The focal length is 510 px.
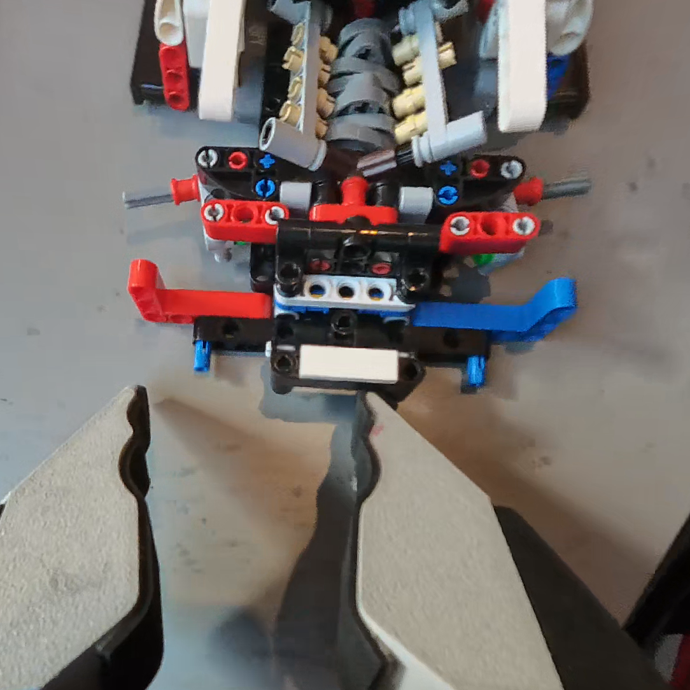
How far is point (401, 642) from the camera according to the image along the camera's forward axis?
0.065m

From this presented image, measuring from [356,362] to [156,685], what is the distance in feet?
0.338

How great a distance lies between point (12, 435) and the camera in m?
0.137

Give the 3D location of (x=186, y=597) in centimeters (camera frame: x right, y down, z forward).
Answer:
(-4.5, 7.1, 12.9)

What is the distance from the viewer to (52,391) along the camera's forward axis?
0.471 feet

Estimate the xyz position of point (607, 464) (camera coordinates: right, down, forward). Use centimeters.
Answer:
(7.4, 3.7, 16.1)

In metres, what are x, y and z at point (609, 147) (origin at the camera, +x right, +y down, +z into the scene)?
(0.080, -0.059, 0.197)

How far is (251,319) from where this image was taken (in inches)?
5.93

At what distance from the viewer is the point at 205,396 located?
15.0cm

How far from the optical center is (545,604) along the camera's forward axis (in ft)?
0.244

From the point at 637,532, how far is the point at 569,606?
96 millimetres

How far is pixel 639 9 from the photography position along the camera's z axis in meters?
0.217

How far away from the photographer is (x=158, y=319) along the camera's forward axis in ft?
0.497

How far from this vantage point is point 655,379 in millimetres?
172
